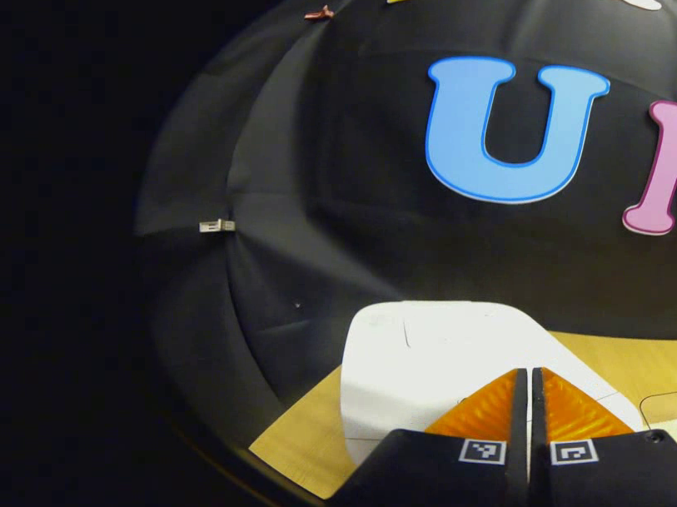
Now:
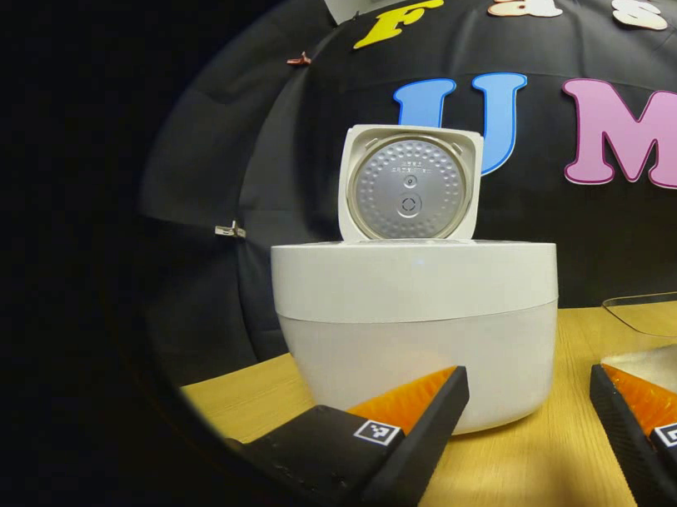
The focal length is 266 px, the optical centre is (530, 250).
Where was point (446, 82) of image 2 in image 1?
[503, 65]
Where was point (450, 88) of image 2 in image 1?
[508, 75]
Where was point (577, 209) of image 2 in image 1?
[621, 255]
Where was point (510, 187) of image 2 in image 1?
[556, 219]
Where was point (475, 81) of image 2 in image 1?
[542, 72]
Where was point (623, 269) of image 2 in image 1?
[643, 313]
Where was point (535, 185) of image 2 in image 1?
[585, 221]
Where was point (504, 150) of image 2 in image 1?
[562, 174]
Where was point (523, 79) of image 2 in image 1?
[605, 85]
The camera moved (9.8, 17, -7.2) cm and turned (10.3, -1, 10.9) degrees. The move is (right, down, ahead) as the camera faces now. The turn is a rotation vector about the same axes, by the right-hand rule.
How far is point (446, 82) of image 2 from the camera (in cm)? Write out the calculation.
Same point in image 1: (503, 65)
Lens distortion: too large to triangulate
Depth by eye ≈ 49.6 cm
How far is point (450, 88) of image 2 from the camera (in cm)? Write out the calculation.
Same point in image 1: (508, 75)
Lens distortion: too large to triangulate
Depth by eye ≈ 49.9 cm
